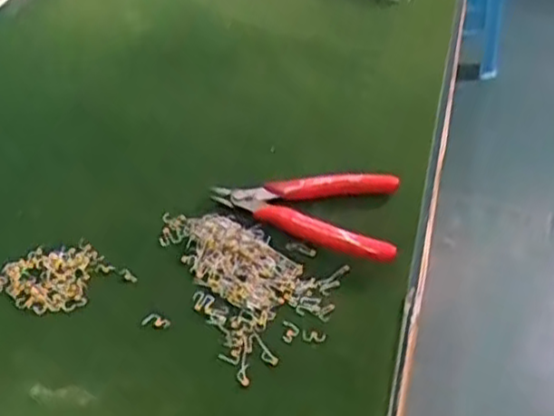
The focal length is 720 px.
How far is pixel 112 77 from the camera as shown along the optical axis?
60.1cm

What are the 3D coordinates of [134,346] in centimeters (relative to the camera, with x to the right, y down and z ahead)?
(-7.5, 7.3, 38.4)

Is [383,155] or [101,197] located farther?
[383,155]

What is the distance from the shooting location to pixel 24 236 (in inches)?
17.35

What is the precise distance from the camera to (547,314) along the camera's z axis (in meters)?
1.345

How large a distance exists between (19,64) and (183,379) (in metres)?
0.342

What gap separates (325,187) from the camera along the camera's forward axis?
18.76 inches

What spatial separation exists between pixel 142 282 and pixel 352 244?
127 millimetres

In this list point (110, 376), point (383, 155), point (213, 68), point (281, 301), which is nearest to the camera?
point (110, 376)

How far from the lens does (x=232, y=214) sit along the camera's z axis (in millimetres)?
461

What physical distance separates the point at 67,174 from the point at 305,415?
0.234 meters

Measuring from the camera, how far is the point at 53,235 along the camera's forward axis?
0.444m

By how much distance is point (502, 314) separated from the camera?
1.331m

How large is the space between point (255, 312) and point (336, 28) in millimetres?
391

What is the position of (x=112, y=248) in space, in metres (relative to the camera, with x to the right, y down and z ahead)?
(-0.099, 0.024, 0.439)

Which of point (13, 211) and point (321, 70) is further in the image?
point (321, 70)

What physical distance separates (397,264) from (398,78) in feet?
1.009

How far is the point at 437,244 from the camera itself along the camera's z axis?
4.634ft

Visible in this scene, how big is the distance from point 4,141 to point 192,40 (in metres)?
0.187

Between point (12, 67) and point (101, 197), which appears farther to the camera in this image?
point (12, 67)

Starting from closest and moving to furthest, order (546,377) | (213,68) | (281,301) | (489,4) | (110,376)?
(110,376) < (281,301) < (213,68) < (546,377) < (489,4)

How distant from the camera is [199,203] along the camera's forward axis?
470mm

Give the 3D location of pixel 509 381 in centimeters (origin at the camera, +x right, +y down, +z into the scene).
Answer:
(41.6, 31.1, 126.8)
